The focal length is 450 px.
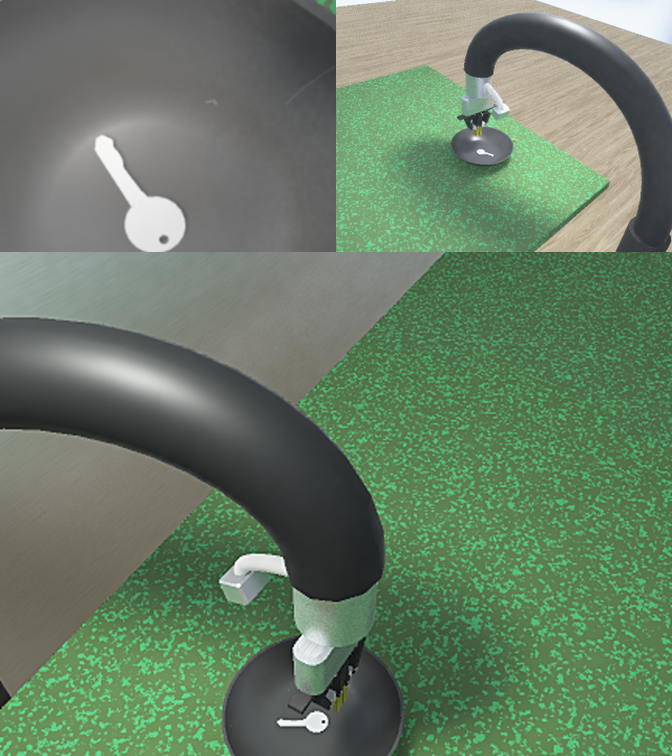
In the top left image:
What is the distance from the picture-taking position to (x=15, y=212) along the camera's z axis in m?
0.16

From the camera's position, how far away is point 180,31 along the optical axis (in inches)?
5.59

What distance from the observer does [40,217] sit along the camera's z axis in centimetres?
16.3

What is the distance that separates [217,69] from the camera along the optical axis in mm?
149

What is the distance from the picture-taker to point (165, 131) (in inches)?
6.23
